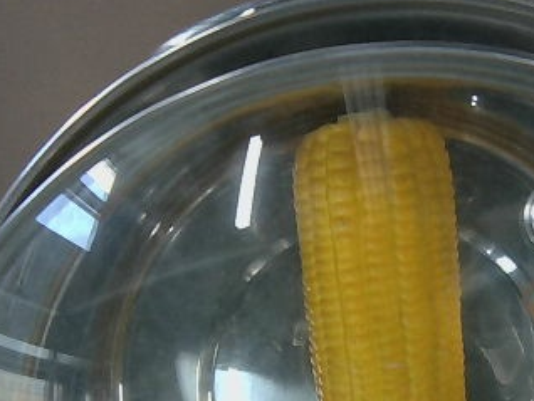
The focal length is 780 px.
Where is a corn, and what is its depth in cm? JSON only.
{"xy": [373, 183], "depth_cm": 22.2}
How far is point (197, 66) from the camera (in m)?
0.182
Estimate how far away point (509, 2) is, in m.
0.184
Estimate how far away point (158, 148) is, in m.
0.189
